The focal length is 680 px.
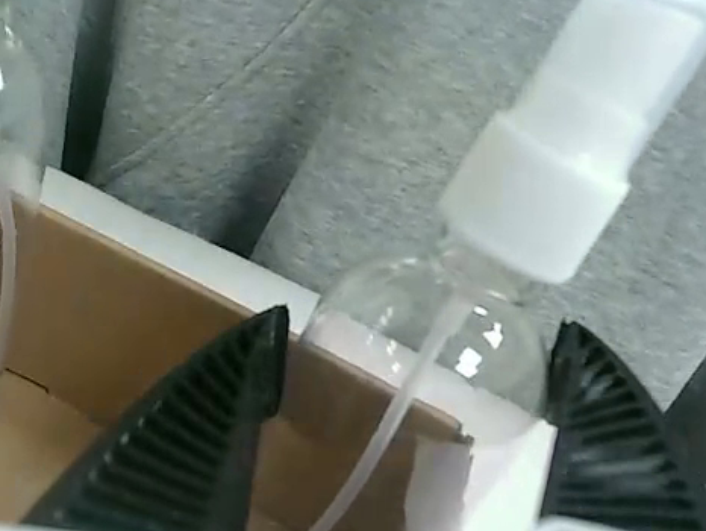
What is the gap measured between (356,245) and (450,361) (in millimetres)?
162

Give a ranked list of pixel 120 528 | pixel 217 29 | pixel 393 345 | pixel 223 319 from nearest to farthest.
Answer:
pixel 120 528 < pixel 393 345 < pixel 223 319 < pixel 217 29

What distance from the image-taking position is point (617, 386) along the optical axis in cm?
11.0

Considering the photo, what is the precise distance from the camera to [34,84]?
0.137m

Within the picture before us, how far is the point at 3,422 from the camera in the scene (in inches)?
6.68

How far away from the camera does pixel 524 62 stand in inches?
9.56

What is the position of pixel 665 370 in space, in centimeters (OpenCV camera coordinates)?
(12.0, 4.0, 26.5)

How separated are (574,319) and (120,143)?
0.711 feet

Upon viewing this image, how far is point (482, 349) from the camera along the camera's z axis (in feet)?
0.390

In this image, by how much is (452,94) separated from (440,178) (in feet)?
0.103

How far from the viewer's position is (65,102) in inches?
12.96

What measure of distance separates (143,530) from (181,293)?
3.25 inches

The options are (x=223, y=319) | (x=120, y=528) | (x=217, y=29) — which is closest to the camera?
(x=120, y=528)

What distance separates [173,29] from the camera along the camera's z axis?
292 millimetres

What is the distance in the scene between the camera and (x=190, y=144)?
304 mm

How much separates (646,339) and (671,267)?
0.096 ft

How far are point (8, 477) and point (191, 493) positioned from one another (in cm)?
8.9

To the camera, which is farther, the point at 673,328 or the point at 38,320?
the point at 673,328

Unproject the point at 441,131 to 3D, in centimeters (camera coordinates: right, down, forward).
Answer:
(3.3, -5.1, 25.6)

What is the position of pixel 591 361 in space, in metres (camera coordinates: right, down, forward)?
(0.040, 0.016, 0.116)

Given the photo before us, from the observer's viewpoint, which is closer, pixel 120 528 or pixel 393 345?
pixel 120 528

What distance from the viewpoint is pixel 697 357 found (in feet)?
0.857

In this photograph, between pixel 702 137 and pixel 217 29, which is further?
pixel 217 29
